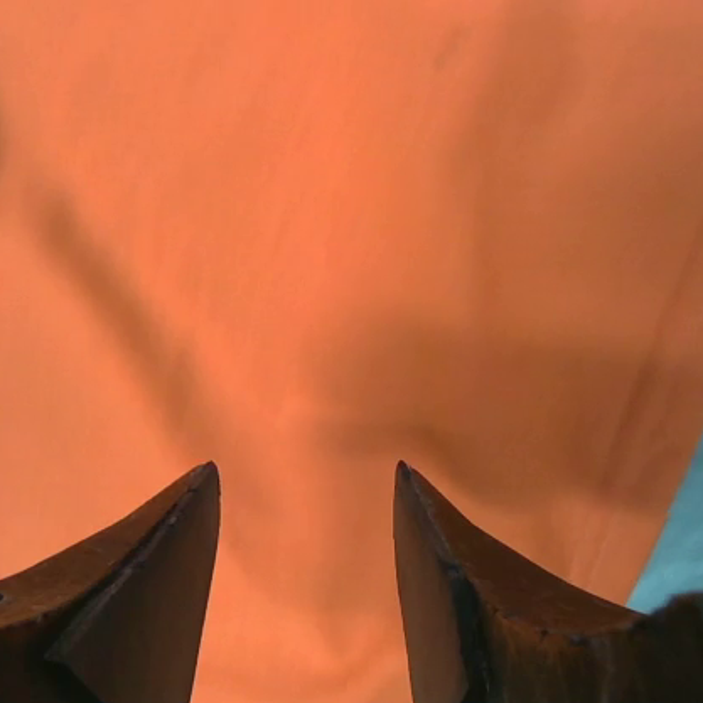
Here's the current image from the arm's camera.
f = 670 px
(1) Fingertips to the orange cloth near (280, 220): how far (cm)?
Solution: About 6.8 centimetres.
